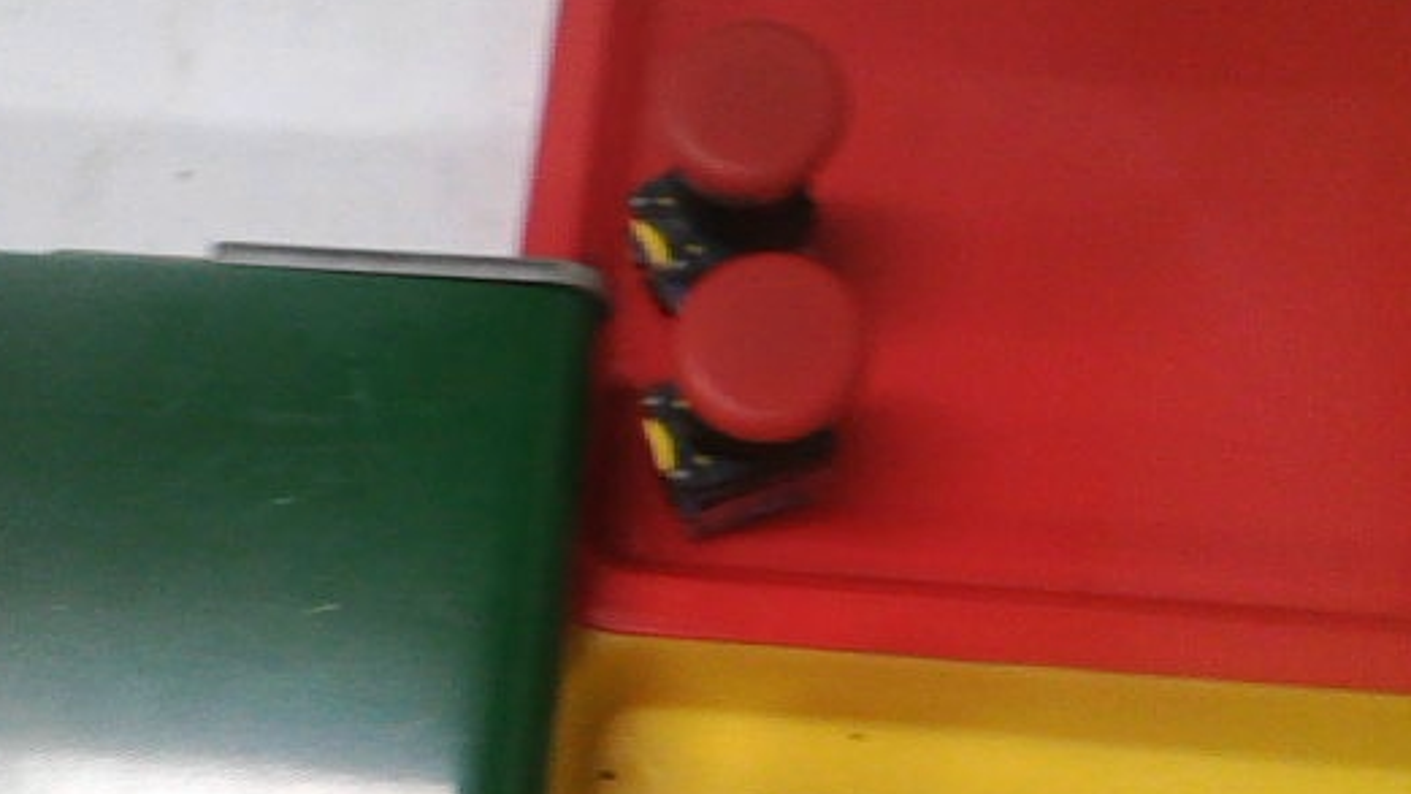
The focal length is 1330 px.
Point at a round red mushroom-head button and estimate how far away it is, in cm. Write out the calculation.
Position in the image: (767, 334)
Edges: (769, 253), (769, 440)
Apparent span = 440 − 253 = 187 px
Actual span ≈ 3.7 cm
Depth = focal length × actual span ÷ apparent span = 1330 × 3.7 ÷ 187 = 26.3 cm
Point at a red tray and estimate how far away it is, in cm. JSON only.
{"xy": [1127, 191], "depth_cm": 34.5}
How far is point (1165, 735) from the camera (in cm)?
30.2
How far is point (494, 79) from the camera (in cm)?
36.0
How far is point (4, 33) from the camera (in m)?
0.367
